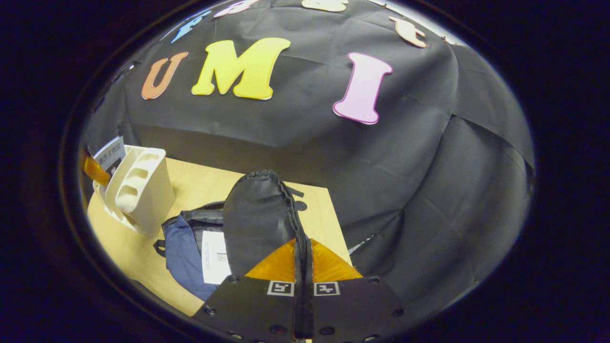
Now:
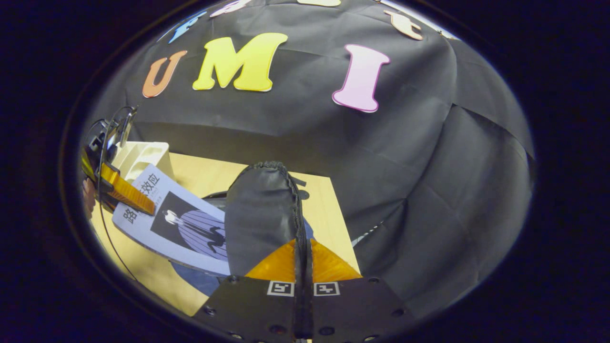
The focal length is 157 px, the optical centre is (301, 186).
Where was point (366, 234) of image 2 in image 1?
[362, 242]
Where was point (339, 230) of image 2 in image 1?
[336, 239]
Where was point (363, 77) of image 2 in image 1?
[365, 87]
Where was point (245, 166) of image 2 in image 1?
[242, 174]
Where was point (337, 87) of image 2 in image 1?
[338, 98]
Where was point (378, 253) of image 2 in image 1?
[374, 260]
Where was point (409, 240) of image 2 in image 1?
[405, 250]
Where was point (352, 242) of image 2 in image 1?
[349, 250]
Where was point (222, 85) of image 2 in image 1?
[221, 91]
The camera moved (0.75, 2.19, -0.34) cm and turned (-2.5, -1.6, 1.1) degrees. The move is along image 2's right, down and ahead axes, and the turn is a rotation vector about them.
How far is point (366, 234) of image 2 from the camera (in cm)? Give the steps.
Match in image 1: (362, 242)
Lens distortion: too large to triangulate
Depth ~ 95.1 cm
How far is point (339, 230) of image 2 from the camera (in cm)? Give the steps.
Match in image 1: (336, 239)
Lens distortion: too large to triangulate
Depth ~ 50.6 cm
